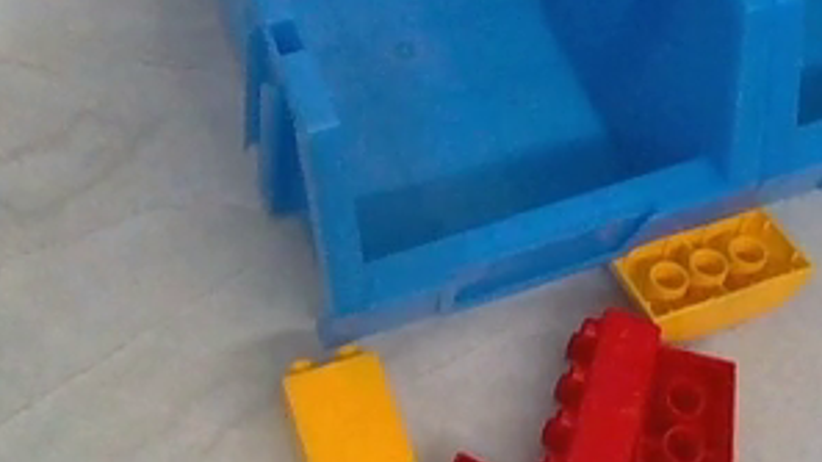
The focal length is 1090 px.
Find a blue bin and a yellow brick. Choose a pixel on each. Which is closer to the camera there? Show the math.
Blue bin: at (535, 51), depth ~ 44.5 cm
Yellow brick: at (344, 405), depth ~ 33.8 cm
Compare the depths: 33.8 < 44.5
Closer to the camera: yellow brick
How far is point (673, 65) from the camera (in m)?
0.373
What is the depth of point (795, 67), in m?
0.343
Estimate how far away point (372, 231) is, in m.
0.401
